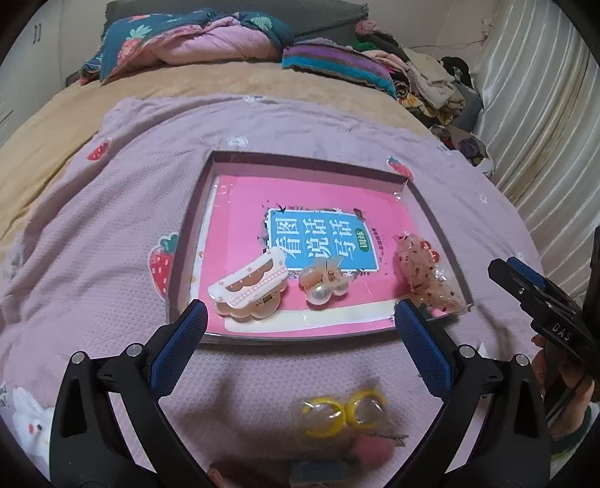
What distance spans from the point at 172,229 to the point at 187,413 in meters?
0.181

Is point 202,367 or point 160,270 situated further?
point 160,270

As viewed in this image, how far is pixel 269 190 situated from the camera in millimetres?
296

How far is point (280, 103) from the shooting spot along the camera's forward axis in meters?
0.476

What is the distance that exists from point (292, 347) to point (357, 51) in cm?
130.9

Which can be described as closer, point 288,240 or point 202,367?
point 202,367

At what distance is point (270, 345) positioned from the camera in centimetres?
17.5

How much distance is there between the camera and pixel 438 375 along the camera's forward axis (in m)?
0.061

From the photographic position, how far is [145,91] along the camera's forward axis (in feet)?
1.662

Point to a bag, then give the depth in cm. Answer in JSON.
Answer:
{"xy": [343, 415], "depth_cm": 14.0}

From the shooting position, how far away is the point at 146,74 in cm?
64.5

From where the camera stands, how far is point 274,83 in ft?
2.116

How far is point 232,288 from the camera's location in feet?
0.571

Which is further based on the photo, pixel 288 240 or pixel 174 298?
pixel 288 240

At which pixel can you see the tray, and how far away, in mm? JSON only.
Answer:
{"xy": [300, 160], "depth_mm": 303}

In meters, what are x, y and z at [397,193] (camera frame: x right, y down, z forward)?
(0.164, -0.077, 0.357)

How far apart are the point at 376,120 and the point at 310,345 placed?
65.2 cm

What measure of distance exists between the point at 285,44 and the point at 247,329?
4.135 ft

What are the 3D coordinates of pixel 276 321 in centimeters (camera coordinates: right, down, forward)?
(-2.0, 7.1, 19.2)
